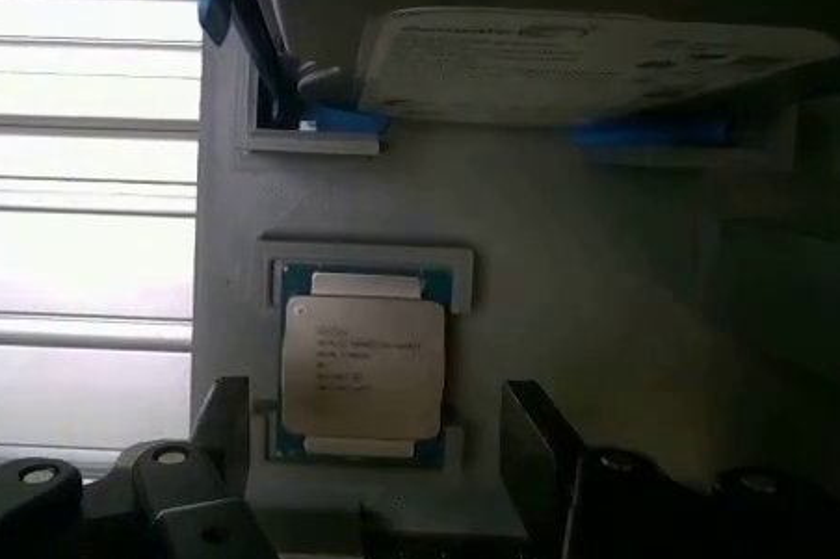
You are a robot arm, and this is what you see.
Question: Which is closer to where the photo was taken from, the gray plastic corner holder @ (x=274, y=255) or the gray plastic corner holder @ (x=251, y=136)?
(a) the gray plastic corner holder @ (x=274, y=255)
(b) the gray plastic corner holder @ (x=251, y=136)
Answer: (b)

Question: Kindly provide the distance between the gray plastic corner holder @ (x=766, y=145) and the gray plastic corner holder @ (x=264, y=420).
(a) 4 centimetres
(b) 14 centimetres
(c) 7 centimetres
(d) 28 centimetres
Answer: (b)

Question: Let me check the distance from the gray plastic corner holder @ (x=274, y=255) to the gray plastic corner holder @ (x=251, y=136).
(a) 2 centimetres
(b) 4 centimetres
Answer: (b)

